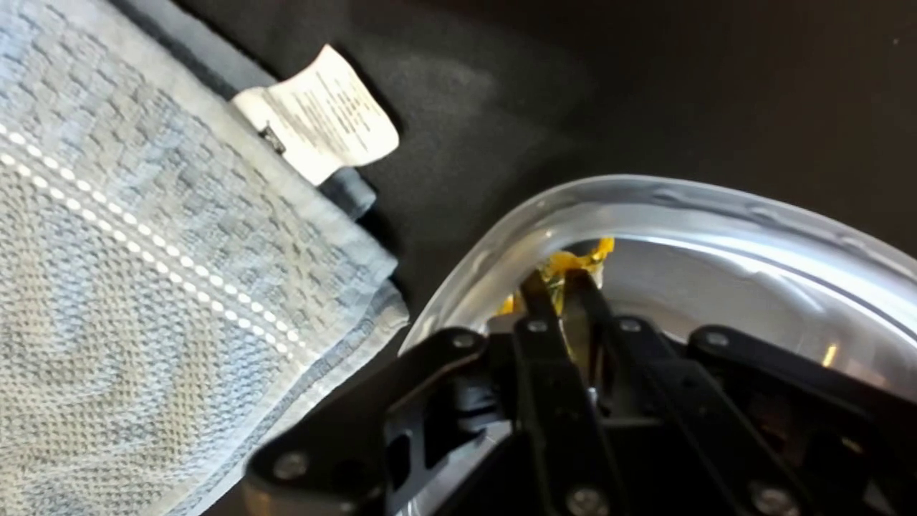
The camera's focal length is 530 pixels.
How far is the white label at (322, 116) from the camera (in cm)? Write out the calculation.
Physical size: about 3.0 cm
Opposite edges: (284, 146), (365, 85)
Apparent size = sqrt((365 - 284)^2 + (146 - 85)^2) = 101 px
Depth = focal length * physical size / apparent size = 530 * 3.0 / 101 = 15.7 cm
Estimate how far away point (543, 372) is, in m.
0.102
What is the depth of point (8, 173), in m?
0.169
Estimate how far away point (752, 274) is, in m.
0.174
